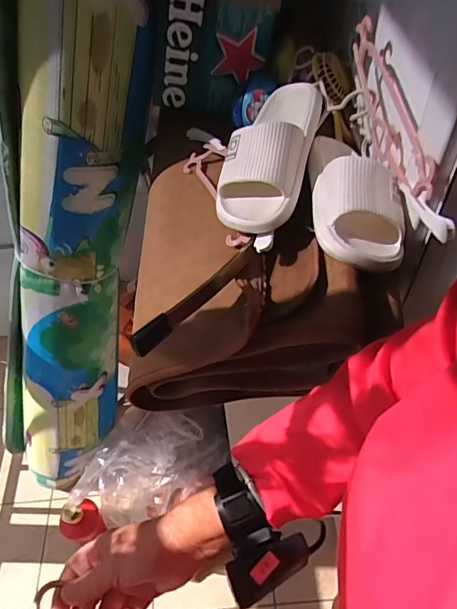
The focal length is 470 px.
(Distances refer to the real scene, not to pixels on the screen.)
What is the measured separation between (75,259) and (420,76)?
0.619 m

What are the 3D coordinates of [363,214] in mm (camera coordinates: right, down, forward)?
(143, -95, 493)

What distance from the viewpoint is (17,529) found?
125.8 cm

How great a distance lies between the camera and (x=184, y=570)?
396 mm

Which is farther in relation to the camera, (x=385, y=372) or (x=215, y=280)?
(x=215, y=280)

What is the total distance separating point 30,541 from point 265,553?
110.4 cm

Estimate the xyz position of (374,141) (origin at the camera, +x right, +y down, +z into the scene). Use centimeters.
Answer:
(19.5, -21.7, 62.1)

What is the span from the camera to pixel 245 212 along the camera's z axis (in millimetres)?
580

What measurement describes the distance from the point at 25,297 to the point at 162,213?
0.371m

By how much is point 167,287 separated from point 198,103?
0.355 meters

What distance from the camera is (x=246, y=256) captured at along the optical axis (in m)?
0.551

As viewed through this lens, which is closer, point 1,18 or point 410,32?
point 410,32

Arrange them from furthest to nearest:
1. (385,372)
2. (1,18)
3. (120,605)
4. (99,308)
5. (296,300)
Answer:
(99,308), (1,18), (296,300), (120,605), (385,372)

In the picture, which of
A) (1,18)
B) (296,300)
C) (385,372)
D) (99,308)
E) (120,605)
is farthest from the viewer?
(99,308)

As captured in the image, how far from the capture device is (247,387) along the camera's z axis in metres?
0.574

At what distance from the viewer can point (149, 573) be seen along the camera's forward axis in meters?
0.389

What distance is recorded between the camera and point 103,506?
3.857ft

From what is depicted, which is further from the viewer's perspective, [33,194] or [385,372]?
[33,194]

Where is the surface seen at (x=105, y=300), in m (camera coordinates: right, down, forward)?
(-0.253, -0.009, 0.952)

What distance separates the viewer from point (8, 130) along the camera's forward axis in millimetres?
724

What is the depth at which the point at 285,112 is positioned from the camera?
650 millimetres

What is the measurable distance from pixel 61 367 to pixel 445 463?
87.4 cm

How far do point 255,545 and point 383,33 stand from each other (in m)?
0.594
